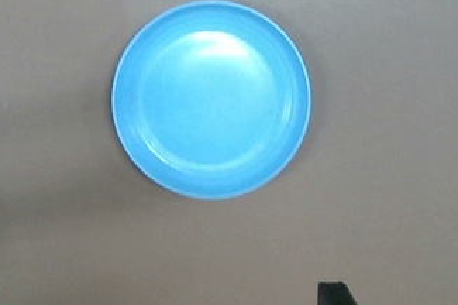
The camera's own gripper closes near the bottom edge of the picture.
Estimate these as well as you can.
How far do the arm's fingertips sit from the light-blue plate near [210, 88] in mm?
Approximately 398mm

